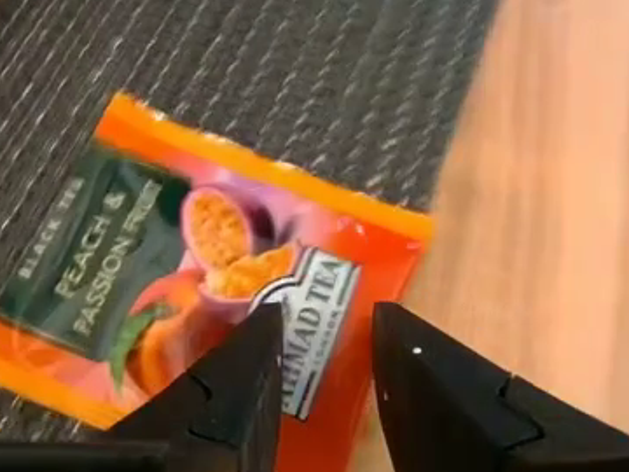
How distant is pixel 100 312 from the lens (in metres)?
0.10

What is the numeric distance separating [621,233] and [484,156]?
0.03 metres

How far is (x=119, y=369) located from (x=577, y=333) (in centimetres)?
9.4

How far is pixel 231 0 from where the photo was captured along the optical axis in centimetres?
14.2

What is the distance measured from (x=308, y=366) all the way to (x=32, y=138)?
0.262 feet

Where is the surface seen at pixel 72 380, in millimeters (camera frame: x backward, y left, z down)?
(-101, 45, 27)

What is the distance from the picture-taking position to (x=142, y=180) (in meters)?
0.12

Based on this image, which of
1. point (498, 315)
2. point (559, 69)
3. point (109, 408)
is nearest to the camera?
point (109, 408)

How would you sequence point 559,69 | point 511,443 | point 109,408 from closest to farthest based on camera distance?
1. point 511,443
2. point 109,408
3. point 559,69

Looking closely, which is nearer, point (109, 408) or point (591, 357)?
point (109, 408)

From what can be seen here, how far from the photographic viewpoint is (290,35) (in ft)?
0.46

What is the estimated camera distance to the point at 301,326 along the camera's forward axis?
4.35 inches

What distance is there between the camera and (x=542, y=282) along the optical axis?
0.415 feet

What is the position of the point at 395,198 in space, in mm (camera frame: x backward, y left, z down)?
(-128, -18, -8)

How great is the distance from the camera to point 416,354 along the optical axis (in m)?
0.08

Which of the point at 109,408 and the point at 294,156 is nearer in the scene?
the point at 109,408

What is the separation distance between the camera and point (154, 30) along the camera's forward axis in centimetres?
13.6

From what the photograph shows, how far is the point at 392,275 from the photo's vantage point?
0.392 feet

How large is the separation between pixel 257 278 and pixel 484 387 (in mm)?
53

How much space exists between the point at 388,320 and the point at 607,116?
8.8 centimetres

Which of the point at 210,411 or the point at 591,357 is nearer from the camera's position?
the point at 210,411

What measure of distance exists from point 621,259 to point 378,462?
71 millimetres

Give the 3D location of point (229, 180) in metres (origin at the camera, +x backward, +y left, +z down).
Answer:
(-0.122, 0.019, -0.012)
